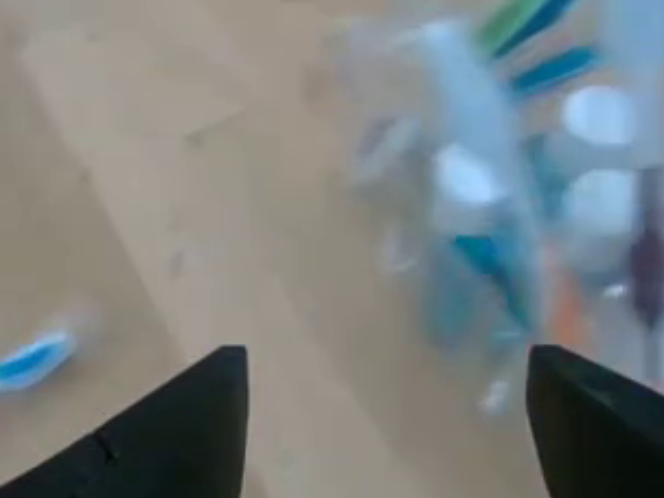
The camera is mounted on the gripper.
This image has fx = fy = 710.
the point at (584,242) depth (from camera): 19 cm
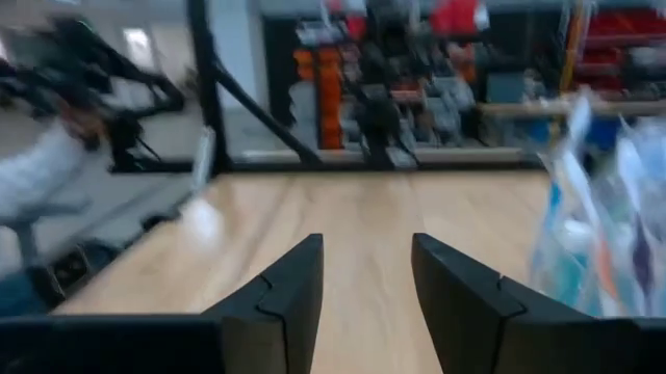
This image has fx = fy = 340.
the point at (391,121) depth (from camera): 70 cm
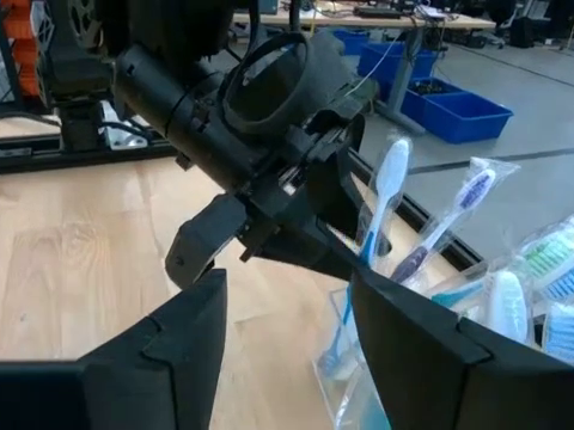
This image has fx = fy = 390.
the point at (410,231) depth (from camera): 48 cm
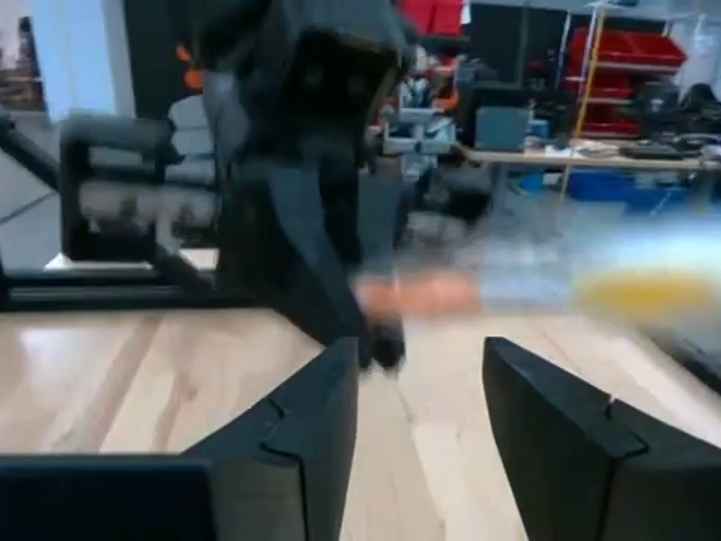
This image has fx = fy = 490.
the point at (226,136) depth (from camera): 22 cm
